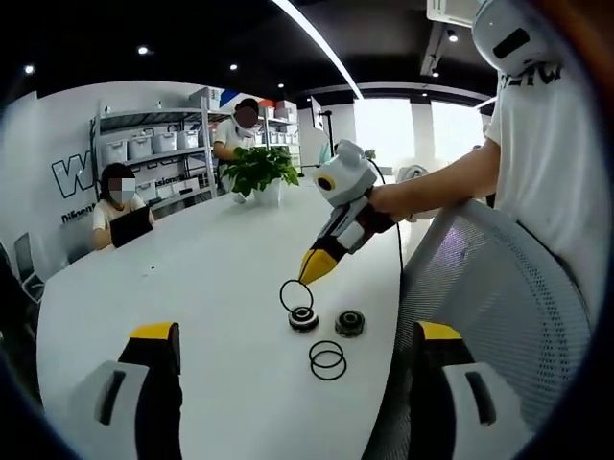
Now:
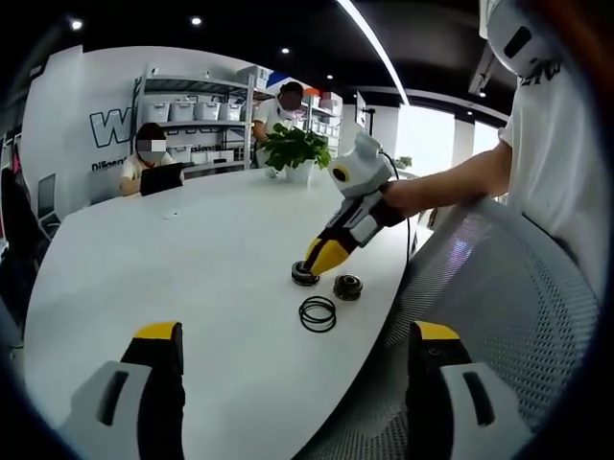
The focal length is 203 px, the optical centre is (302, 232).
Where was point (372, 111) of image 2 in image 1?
[329, 113]
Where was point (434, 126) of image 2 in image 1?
[391, 114]
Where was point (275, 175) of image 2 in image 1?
[244, 200]
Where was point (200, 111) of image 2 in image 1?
[157, 144]
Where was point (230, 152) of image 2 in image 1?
[195, 180]
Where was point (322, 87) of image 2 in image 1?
[275, 97]
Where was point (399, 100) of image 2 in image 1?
[352, 95]
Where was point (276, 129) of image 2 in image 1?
[238, 153]
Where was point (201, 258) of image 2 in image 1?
[191, 319]
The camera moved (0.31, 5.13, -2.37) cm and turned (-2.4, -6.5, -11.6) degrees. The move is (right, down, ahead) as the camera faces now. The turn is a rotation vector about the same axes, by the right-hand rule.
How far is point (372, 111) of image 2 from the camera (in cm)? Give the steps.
Same point in image 1: (329, 113)
Lens distortion: too large to triangulate
Depth ≈ 190.7 cm
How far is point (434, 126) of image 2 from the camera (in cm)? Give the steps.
Same point in image 1: (391, 114)
Lens distortion: too large to triangulate
Depth ≈ 412.4 cm
